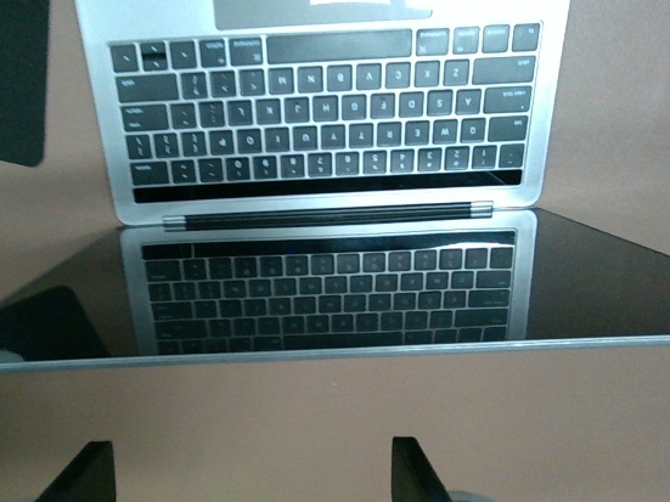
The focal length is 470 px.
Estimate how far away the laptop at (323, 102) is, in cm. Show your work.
True span ~ 30.1 cm
Edge pixels: (95, 102), (552, 102)
Span in the image = 552 - 95 = 457 px
Distance from the camera = focal length * true span / span in the image = 470 * 30.1 / 457 = 31.0 cm
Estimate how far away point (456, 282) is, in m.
0.23
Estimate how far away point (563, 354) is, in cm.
38.6
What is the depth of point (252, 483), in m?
0.44
